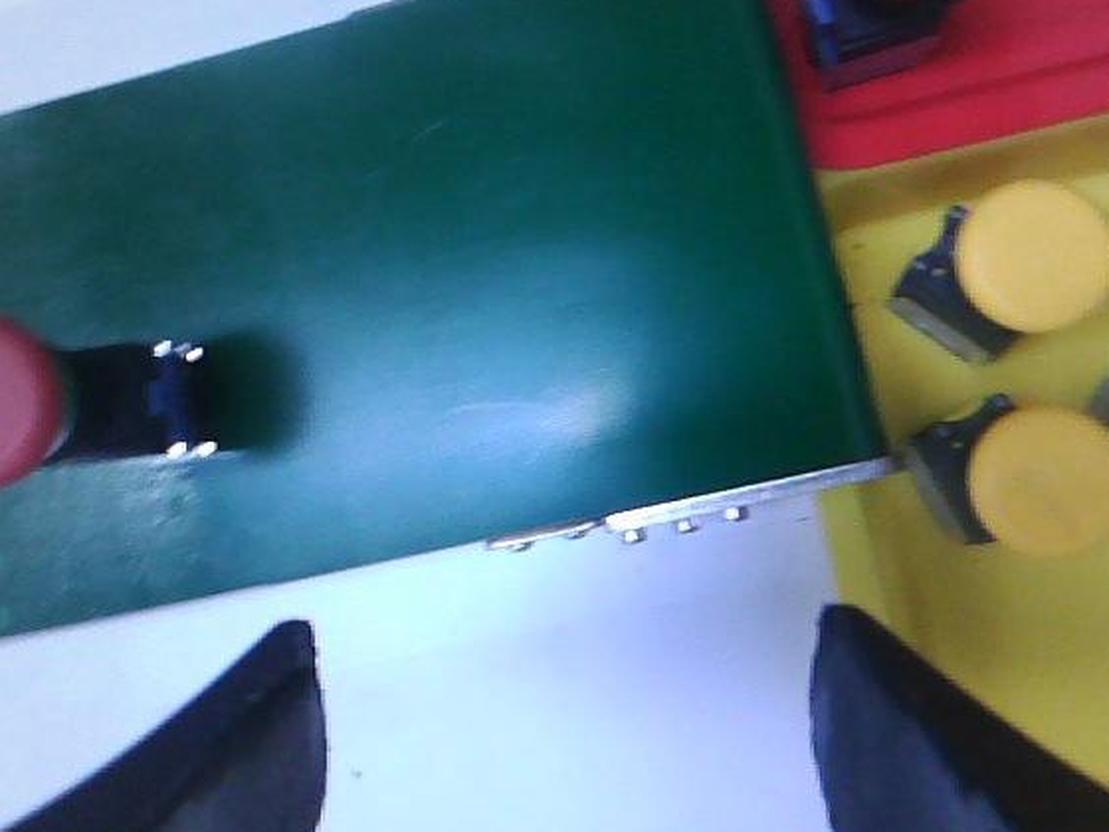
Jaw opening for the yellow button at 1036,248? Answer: 3.8 cm
